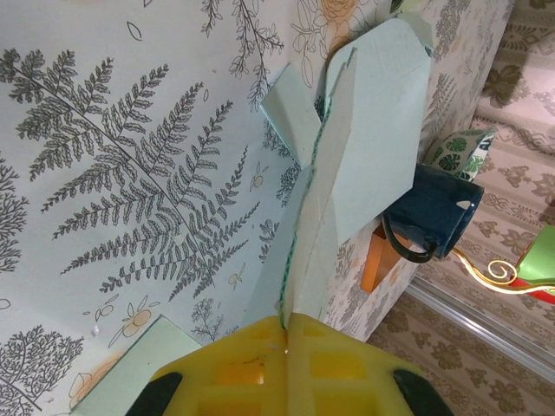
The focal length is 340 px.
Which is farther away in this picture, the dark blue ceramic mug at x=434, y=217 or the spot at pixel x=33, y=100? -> dark blue ceramic mug at x=434, y=217
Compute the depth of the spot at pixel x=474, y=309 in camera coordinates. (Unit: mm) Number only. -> 835
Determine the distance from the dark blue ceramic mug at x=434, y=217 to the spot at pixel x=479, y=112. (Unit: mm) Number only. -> 320
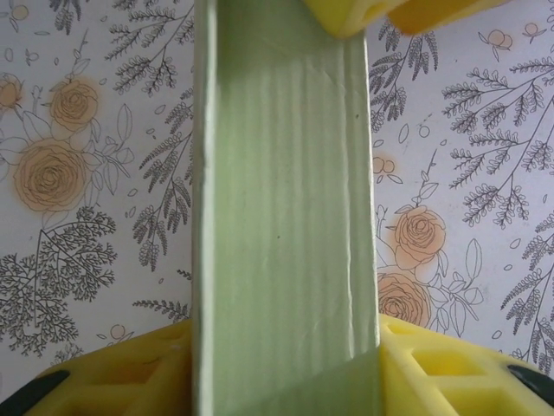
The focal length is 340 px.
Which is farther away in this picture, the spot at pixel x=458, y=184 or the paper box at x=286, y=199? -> spot at pixel x=458, y=184
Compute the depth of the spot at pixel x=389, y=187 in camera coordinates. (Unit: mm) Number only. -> 179
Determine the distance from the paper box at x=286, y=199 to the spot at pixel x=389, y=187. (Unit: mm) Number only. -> 121
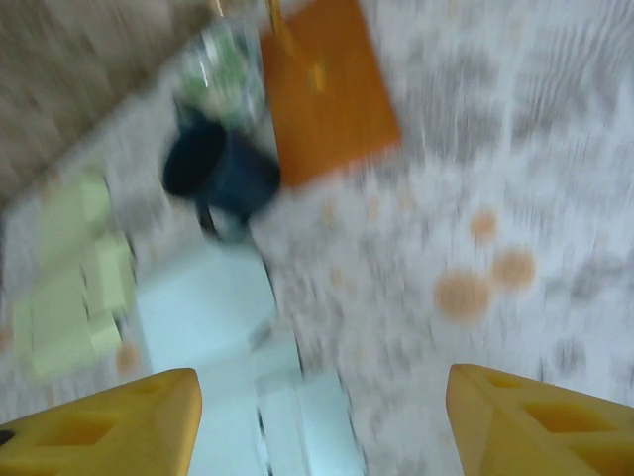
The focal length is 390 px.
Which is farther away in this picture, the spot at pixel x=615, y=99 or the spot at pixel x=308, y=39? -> spot at pixel x=308, y=39
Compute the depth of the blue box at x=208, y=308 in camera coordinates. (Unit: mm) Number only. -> 420
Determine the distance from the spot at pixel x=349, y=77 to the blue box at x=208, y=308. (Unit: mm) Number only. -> 278
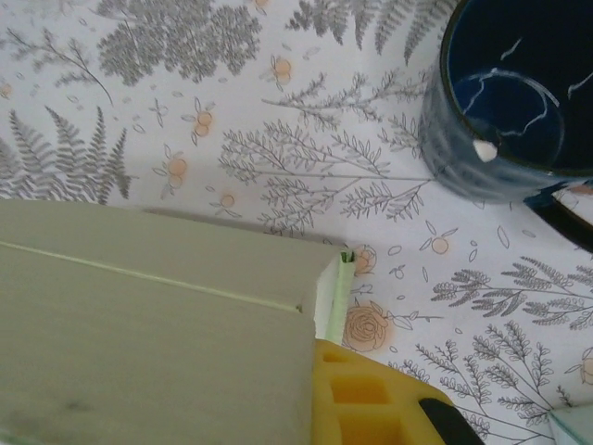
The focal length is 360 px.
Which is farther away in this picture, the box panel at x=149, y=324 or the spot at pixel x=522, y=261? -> spot at pixel x=522, y=261
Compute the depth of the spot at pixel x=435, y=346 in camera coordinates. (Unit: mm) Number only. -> 204
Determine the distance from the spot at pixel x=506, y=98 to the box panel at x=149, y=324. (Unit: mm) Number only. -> 215
